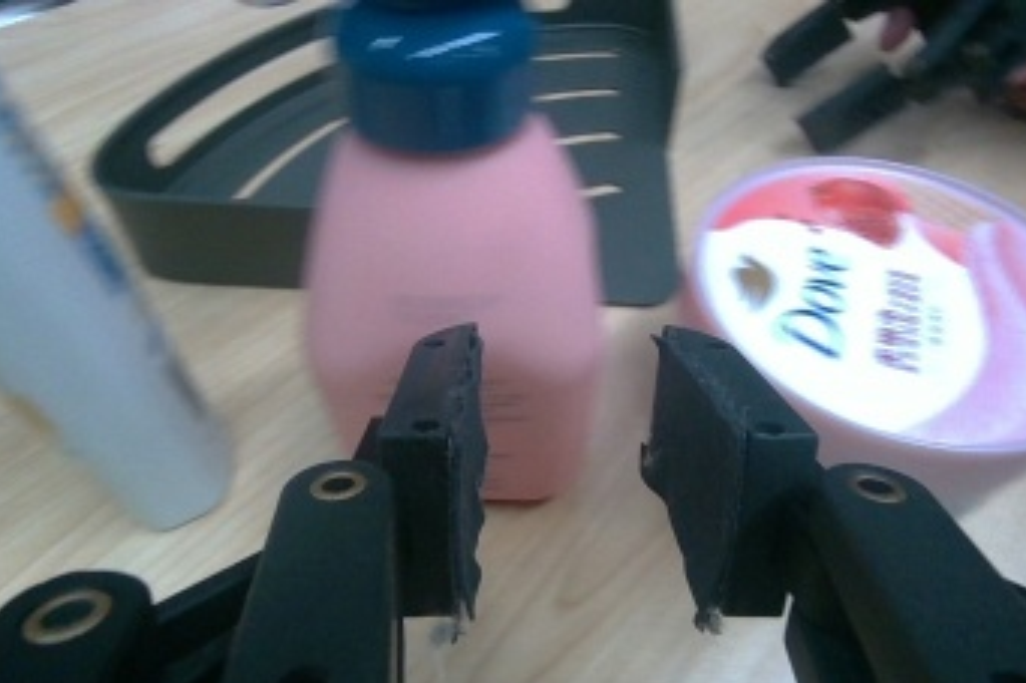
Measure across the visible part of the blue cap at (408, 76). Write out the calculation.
Real size: about 3.3 cm
Edge pixels: (341, 76), (528, 76)
Size in pixels = 528 - 341 = 187 px
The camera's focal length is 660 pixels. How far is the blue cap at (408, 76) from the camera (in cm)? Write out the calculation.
Distance = focal length * real size / size in pixels = 660 * 3.3 / 187 = 11.6 cm
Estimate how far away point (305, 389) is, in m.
0.223
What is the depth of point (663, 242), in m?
0.266
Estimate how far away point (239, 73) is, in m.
0.301
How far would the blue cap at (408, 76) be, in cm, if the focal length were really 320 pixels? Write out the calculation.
Distance = focal length * real size / size in pixels = 320 * 3.3 / 187 = 5.6 cm
